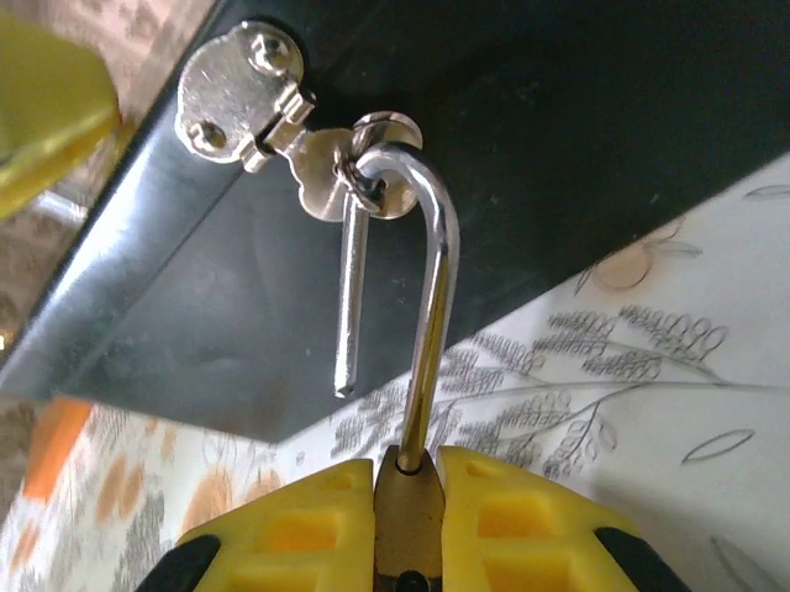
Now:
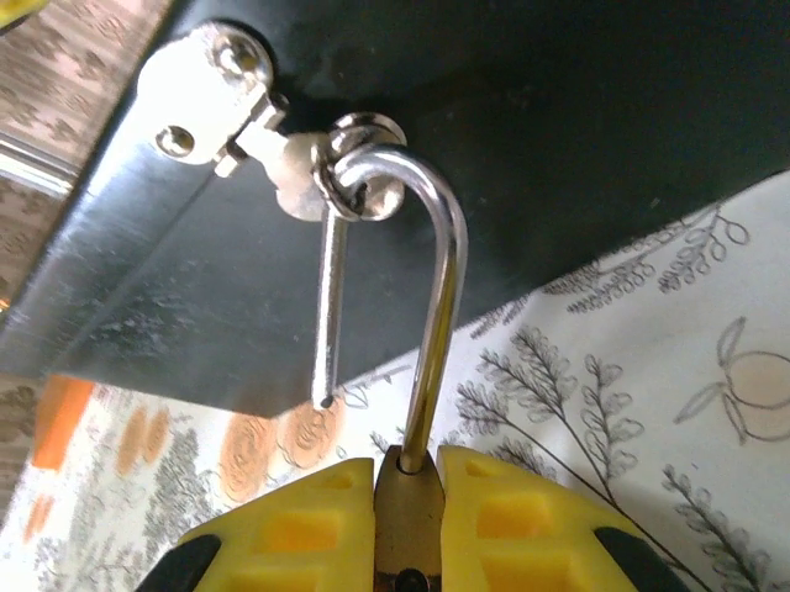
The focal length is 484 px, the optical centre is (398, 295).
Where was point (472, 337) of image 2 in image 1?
hidden
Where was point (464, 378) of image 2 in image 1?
hidden
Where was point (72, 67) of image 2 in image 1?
hidden
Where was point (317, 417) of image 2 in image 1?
hidden
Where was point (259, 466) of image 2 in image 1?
hidden
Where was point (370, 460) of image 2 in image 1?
on the gripper
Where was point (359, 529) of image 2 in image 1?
on the gripper
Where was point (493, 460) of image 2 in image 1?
on the gripper
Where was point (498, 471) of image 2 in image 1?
on the gripper
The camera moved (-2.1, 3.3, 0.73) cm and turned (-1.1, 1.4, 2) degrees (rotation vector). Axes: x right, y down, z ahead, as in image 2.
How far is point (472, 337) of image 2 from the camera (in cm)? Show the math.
Match in image 1: hidden, so can't triangulate
Estimated depth ~ 11.9 cm
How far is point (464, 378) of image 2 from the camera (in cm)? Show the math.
Match in image 1: hidden, so can't triangulate
Estimated depth ~ 11.6 cm
